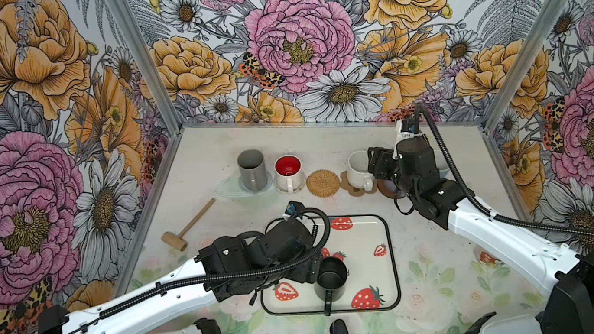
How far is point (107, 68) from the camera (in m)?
0.891
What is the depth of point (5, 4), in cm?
59.7
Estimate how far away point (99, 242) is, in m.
0.847
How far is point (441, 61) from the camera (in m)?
1.086
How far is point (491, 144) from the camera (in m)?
1.258
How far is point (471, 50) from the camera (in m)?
1.057
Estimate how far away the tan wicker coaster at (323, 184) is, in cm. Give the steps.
Endpoints: (312, 172), (334, 195)
True size ≈ 10.8 cm
Apparent size = √((334 − 312)² + (195 − 172)²) = 32 px
Focal length ≈ 330 px
Depth = focal length × true size ÷ apparent size = 330 × 10.8 ÷ 32 = 111.4 cm
